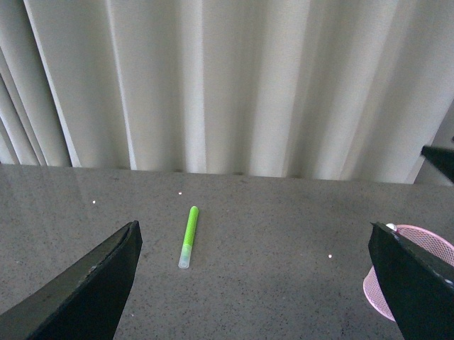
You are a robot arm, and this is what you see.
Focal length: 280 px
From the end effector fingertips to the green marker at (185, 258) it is 35.9 centimetres.
